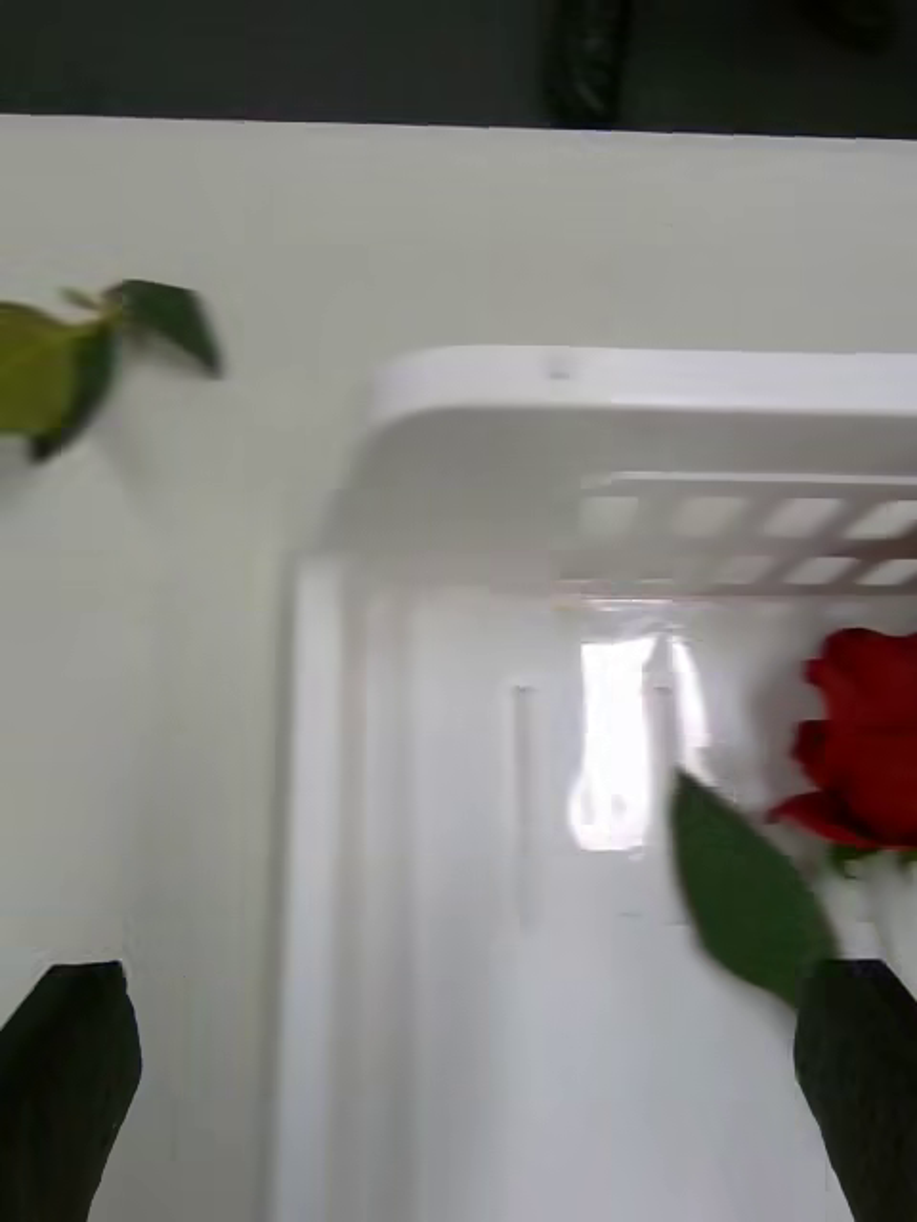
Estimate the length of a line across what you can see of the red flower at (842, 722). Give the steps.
True span ≈ 6.5 cm
Edges: (842, 631), (842, 846)
Span in pixels = 846 - 631 = 215 px
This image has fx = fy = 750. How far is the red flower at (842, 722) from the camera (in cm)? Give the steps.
Distance = focal length · true span / span in pixels = 750 · 6.5 / 215 = 22.7 cm
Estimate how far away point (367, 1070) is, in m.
0.22
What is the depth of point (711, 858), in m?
0.23
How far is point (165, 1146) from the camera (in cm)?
22.4
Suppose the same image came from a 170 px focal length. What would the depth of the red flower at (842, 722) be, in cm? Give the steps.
Distance = focal length · true span / span in pixels = 170 · 6.5 / 215 = 5.1 cm
